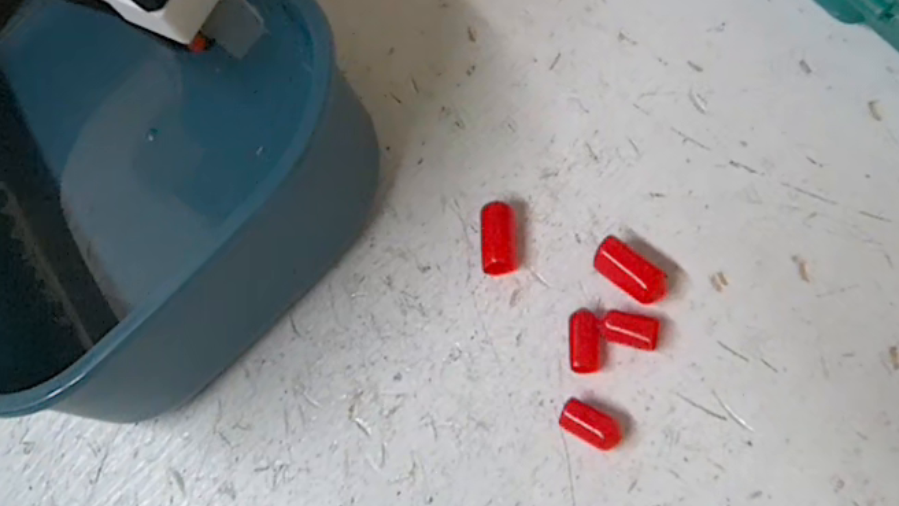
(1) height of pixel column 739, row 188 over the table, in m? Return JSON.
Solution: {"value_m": 0.000}
